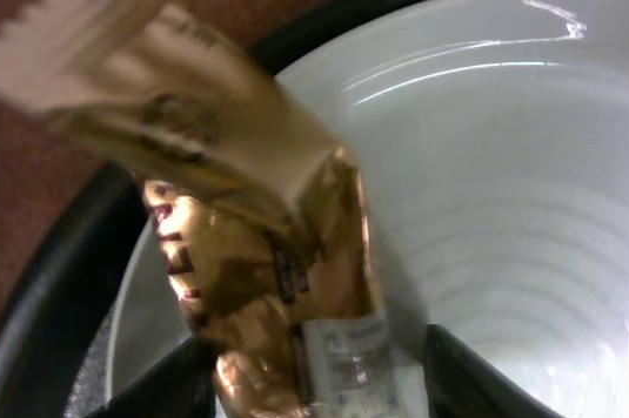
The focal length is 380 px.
The side offset from the fingertips to the plate at (509, 106) works out to 4.5cm right.
The depth at the plate at (509, 106) is 9.0cm.
In the gripper's frame, the plate at (509, 106) sits relative to its pointing line, up or down, at 5.5cm up.
